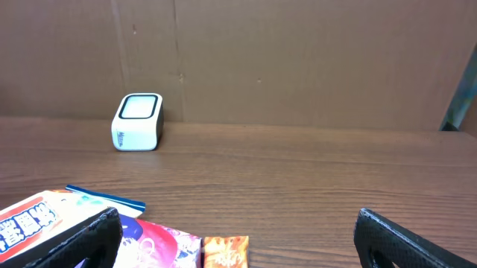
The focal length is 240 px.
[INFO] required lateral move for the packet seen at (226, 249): left
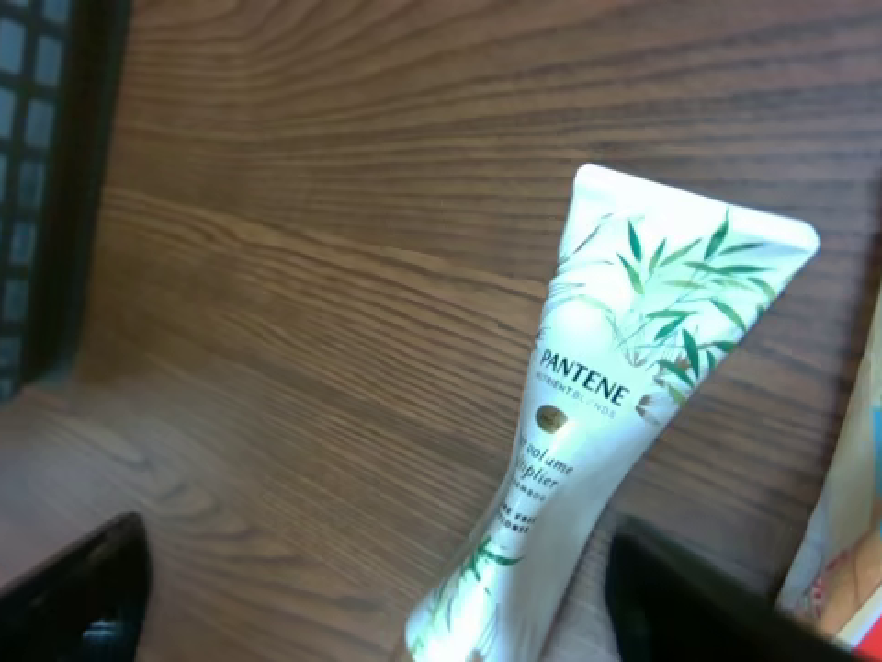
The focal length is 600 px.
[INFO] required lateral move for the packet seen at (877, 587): right
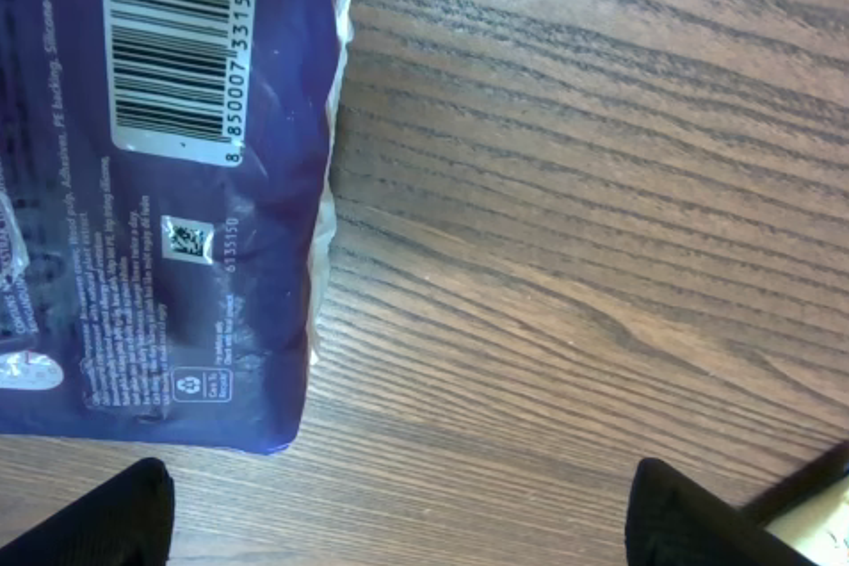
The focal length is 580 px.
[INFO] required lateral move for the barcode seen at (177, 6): left
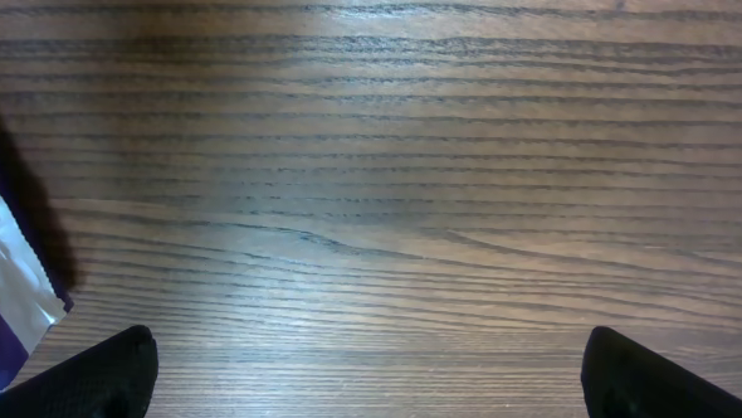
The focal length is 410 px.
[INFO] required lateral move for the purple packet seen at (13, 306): left
